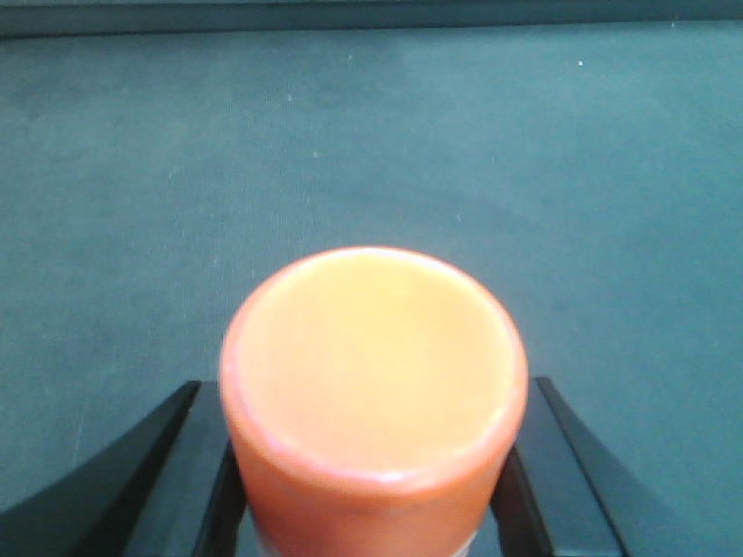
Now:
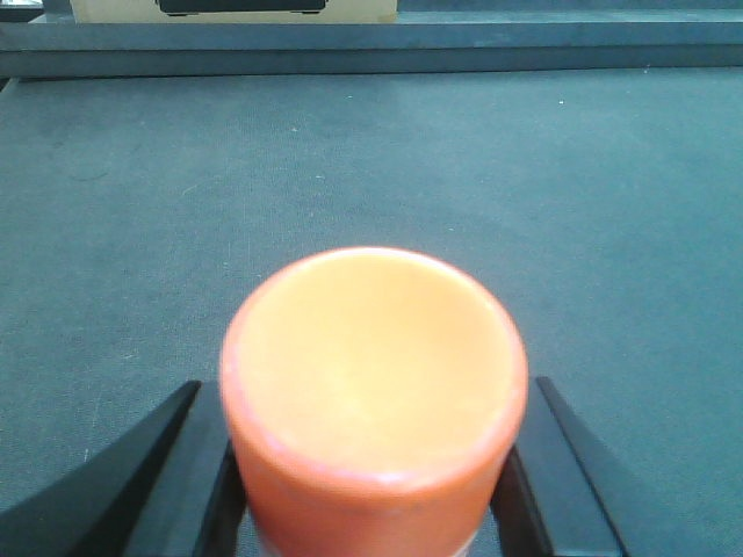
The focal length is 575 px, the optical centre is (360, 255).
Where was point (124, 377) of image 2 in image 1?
[108, 395]
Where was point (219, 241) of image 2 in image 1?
[209, 233]
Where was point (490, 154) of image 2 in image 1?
[502, 127]
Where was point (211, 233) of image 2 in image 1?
[200, 223]
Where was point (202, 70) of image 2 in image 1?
[189, 26]
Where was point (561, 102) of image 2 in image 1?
[580, 63]
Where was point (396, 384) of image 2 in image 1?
moved
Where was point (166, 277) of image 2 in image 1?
[152, 276]
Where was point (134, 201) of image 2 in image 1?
[116, 184]
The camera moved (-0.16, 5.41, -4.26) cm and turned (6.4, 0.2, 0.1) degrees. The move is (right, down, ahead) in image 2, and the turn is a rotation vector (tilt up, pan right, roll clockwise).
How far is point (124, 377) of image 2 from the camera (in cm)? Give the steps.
In image 1: (108, 395)
Lens distortion: small
With the camera's turn undone = (108, 395) rotated by (-6.4, -0.2, -0.1) degrees = (97, 466)
Shift in y = 466 − 377 = 89 px
Pixels from centre = 466 − 255 = 211 px
Depth = (focal length × move down − pixels from centre × move ahead) ÷ shift = (575 × 5.41 − 211 × (-4.26)) ÷ 89 = (3110.75 − (-898.86)) ÷ 89 = 4009.61 ÷ 89 = 45.1 cm
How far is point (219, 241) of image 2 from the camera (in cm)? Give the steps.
In image 1: (209, 233)
Lens distortion: small
With the camera's turn undone = (209, 233) rotated by (-6.4, -0.2, -0.1) degrees = (207, 298)
Shift in y = 298 − 241 = 57 px
Pixels from centre = 298 − 255 = 43 px
Depth = (focal length × move down − pixels from centre × move ahead) ÷ shift = (575 × 5.41 − 43 × (-4.26)) ÷ 57 = (3110.75 − (-183.18)) ÷ 57 = 3293.93 ÷ 57 = 57.8 cm
